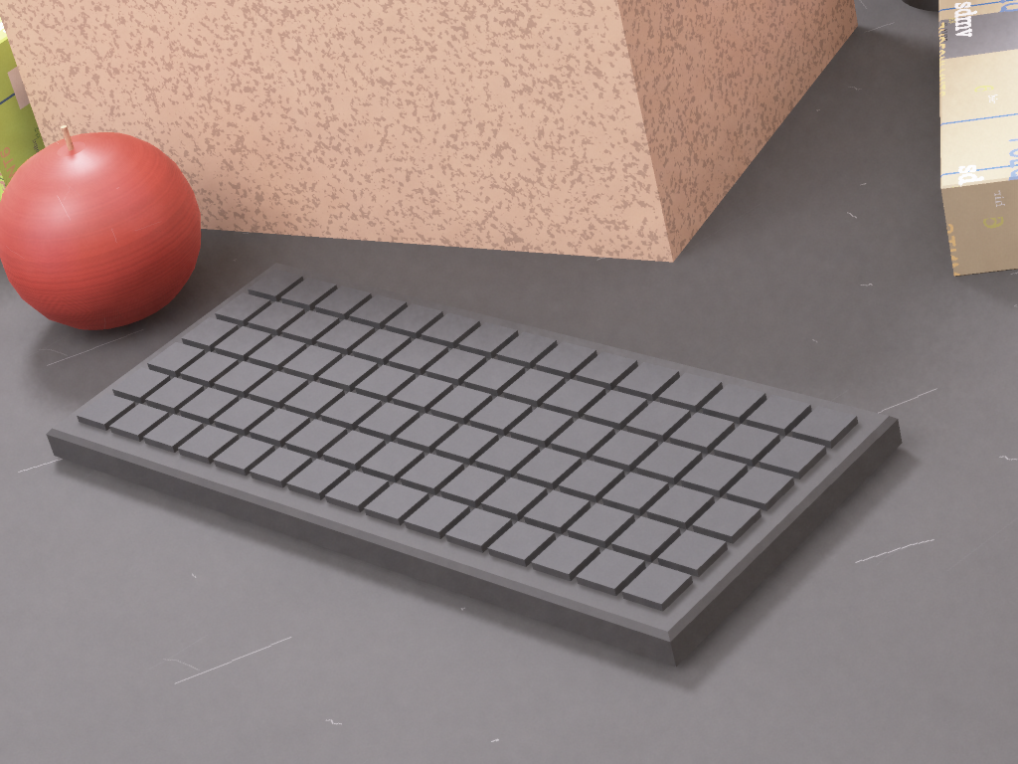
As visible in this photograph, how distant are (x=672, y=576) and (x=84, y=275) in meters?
0.320

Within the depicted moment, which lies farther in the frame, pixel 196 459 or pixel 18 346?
pixel 18 346

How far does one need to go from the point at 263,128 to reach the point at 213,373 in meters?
0.137

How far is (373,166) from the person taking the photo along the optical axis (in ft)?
3.622

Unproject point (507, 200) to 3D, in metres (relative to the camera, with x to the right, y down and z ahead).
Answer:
(-0.001, -0.072, 1.081)

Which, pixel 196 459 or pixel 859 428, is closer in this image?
pixel 859 428

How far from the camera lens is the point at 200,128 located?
1.137 meters

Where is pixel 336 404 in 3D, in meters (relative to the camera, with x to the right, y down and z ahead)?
(-0.063, 0.008, 0.991)

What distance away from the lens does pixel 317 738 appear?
85.6 centimetres

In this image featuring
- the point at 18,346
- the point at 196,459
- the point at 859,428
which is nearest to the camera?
the point at 859,428

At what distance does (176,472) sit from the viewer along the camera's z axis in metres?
0.983

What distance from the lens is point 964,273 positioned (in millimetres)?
1003

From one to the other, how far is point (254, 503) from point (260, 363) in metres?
0.090

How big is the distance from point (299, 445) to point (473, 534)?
99 millimetres

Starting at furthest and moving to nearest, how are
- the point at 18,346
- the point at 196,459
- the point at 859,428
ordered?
1. the point at 18,346
2. the point at 196,459
3. the point at 859,428

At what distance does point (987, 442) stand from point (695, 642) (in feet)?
0.444

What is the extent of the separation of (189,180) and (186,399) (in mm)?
168

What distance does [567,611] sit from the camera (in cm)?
86.6

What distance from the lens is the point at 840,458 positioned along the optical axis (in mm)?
898

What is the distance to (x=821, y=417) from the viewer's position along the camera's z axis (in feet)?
3.004

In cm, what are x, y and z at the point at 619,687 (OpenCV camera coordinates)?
(3.5, 9.5, 84.4)

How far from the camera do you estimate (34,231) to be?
106.8 cm

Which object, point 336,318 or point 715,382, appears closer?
point 715,382
